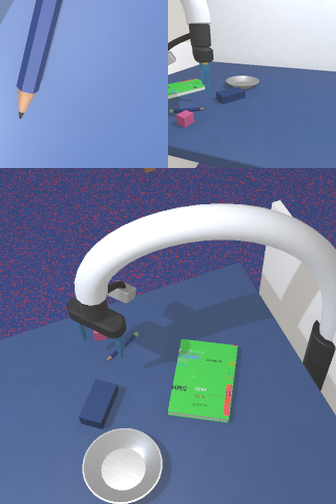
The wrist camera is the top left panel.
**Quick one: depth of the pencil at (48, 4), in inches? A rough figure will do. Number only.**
5

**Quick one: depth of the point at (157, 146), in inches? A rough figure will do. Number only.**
7

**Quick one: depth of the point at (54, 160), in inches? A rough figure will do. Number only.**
7

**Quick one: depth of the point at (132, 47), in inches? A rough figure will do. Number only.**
6

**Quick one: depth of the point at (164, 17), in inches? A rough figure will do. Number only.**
6

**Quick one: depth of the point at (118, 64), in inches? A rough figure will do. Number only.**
6

